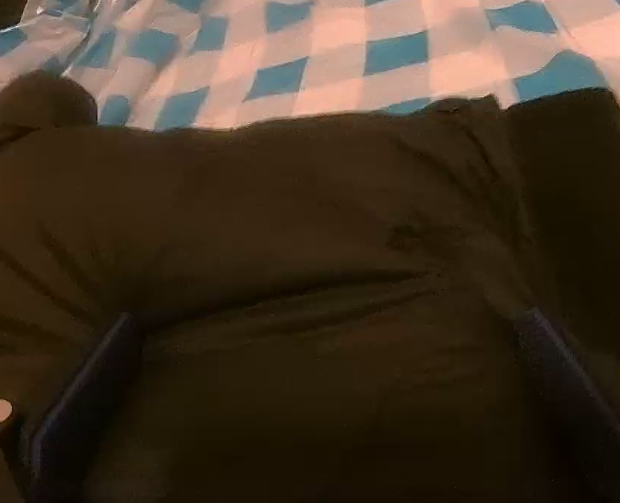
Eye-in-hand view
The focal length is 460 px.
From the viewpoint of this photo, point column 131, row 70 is 475 millimetres away.
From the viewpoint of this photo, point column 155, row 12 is 500 millimetres away.
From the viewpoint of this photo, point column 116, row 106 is 458 millimetres away.
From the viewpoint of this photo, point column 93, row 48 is 489 millimetres away.
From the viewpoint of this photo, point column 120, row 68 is 475 millimetres away.
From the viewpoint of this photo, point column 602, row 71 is 212 millimetres away.
